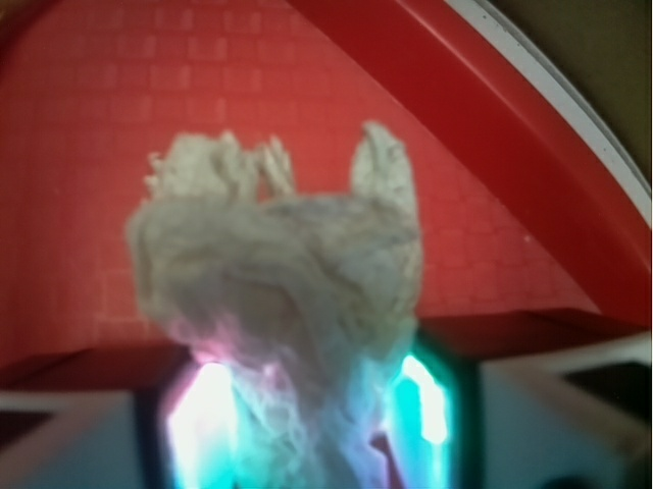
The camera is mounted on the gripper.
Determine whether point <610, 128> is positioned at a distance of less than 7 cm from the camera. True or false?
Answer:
False.
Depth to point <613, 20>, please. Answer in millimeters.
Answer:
Maybe 77 mm.
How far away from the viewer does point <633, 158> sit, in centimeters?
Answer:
About 9.8 cm.
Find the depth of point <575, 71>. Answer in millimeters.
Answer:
Approximately 92 mm.
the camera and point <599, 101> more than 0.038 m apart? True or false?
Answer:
True.
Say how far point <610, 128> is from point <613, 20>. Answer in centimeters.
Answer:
~3.3 cm
